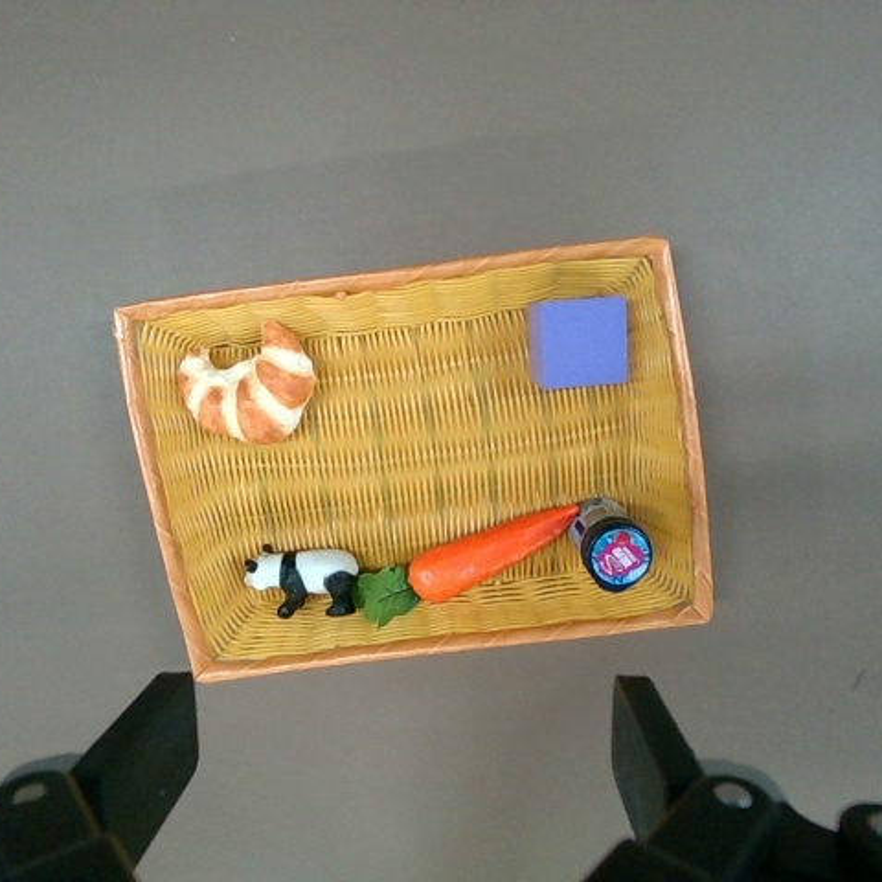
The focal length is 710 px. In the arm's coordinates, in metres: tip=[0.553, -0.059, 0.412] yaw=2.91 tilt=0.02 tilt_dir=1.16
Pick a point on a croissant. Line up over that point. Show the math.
Croissant: pixel (252, 403)
Where the gripper would land: (438, 473)
Offset right in the picture ≈ -0.131 m
Offset up in the picture ≈ 0.060 m
Picture right, in the arm's axes = (cos(yaw), sin(yaw)) = (cos(2.91), sin(2.91)) = (-0.973, 0.230)
Picture up, in the arm's axes = (-sin(yaw), cos(yaw)) = (-0.230, -0.973)
Move = offset right × picture right + offset up × picture up = -0.131 × (-0.973, 0.230) + 0.060 × (-0.230, -0.973) = (0.114, -0.089) m
Target = tip + move = (0.553, -0.059) + (0.114, -0.089) = (0.667, -0.148) m
Length of the move = √(0.114² + (-0.089)²) = 0.145 m
Lined up before moving (within 0.02 m)? 0.145 ≥ 0.02, so no
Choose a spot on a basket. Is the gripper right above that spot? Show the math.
Basket: pixel (429, 440)
Where the gripper would land: (438, 473)
Offset right in the picture ≈ -0.006 m
Offset up in the picture ≈ 0.026 m
Picture right, in the arm's axes = (cos(yaw), sin(yaw)) = (cos(2.91), sin(2.91)) = (-0.973, 0.230)
Picture up, in the arm's axes = (-sin(yaw), cos(yaw)) = (-0.230, -0.973)
Move = offset right × picture right + offset up × picture up = -0.006 × (-0.973, 0.230) + 0.026 × (-0.230, -0.973) = (0.000, -0.027) m
Target = tip + move = (0.553, -0.059) + (0.000, -0.027) = (0.553, -0.086) m
Length of the move = √(0.000² + (-0.027)²) = 0.027 m
Lined up (within 0.02 m)? 0.027 ≥ 0.02, so no
